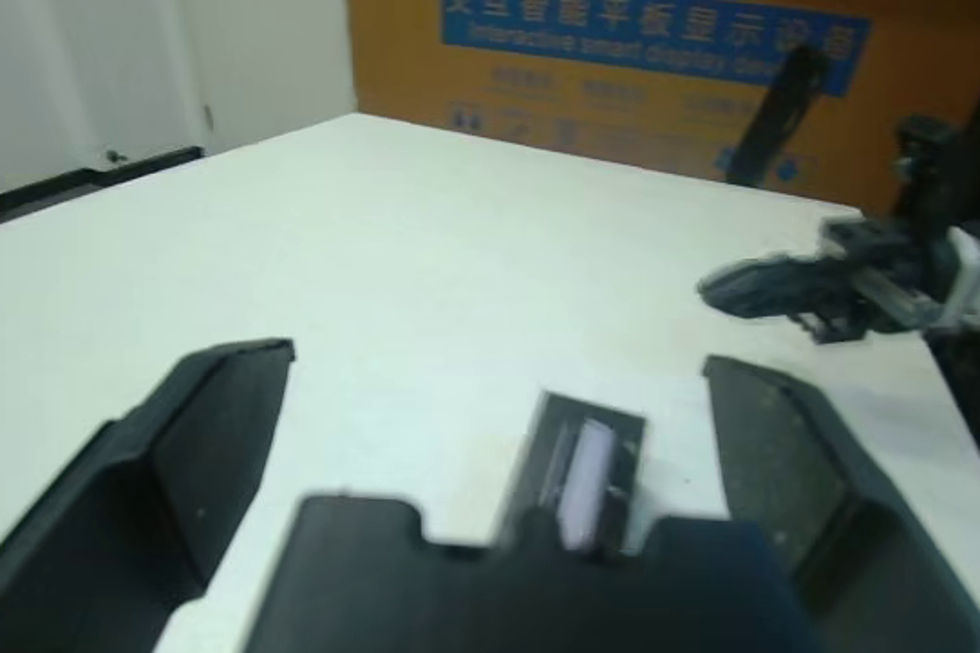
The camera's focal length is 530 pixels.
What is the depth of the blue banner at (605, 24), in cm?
154.8
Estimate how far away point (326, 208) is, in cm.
60.2
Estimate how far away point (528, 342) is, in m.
0.41
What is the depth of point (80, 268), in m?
0.46
